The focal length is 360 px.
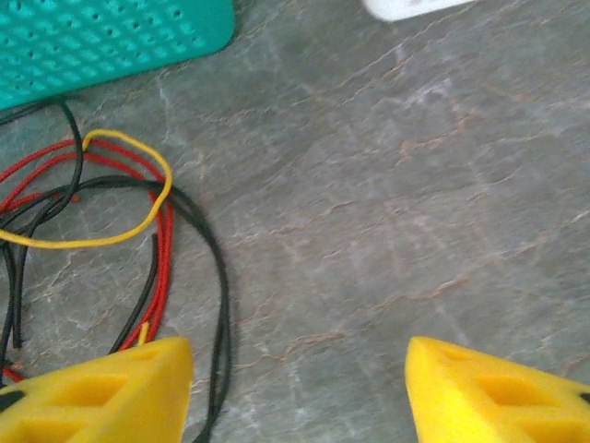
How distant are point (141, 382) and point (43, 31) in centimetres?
16.2

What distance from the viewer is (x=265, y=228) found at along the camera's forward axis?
183 millimetres

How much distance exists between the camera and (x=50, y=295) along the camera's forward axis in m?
0.191

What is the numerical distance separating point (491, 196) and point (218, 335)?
146 millimetres

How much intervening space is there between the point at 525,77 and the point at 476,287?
111 millimetres

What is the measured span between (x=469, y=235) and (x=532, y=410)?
0.388 ft

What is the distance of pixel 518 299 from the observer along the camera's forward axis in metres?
0.159

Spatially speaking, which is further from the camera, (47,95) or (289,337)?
(47,95)

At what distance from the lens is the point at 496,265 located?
0.163 metres

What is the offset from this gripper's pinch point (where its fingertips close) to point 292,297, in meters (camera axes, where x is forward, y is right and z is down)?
(0.080, -0.003, 0.003)

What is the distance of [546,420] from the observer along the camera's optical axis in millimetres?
58

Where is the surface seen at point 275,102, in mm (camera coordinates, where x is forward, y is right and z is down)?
(199, -13, -64)

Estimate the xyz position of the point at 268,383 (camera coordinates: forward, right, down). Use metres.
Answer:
(0.165, -0.014, 0.076)

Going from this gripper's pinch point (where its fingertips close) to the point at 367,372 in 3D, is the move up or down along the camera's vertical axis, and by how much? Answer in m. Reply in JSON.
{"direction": "down", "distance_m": 0.034}

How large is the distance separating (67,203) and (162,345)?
14.4 cm

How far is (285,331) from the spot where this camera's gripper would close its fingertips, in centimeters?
7.9

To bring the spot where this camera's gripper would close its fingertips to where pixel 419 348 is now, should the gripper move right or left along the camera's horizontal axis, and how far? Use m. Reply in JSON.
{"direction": "right", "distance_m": 0.028}

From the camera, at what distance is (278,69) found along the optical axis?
0.204 m

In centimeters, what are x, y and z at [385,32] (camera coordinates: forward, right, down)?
(19.9, 4.9, -10.3)

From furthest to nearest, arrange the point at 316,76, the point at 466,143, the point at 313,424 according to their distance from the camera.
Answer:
the point at 316,76
the point at 466,143
the point at 313,424

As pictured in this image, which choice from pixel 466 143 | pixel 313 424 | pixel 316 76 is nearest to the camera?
pixel 313 424

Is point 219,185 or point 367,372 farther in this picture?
point 219,185

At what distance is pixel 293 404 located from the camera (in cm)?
16.2

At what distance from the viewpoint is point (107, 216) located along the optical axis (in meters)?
0.197

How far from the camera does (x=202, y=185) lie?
0.635ft

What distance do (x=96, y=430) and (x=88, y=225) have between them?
0.554ft
